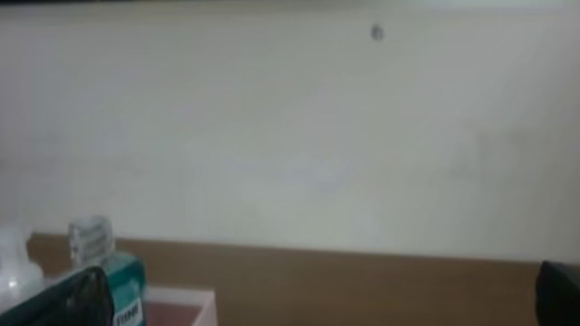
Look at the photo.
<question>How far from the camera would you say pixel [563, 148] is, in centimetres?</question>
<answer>56.4 cm.</answer>
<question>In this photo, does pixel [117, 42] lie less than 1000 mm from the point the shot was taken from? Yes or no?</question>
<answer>Yes.</answer>
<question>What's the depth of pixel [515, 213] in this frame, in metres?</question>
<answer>0.604 m.</answer>
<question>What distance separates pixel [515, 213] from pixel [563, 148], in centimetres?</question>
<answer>11.4 cm.</answer>
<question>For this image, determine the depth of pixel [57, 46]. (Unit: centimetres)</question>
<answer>68.7 cm.</answer>
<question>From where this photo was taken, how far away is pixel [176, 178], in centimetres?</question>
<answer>70.1 cm.</answer>
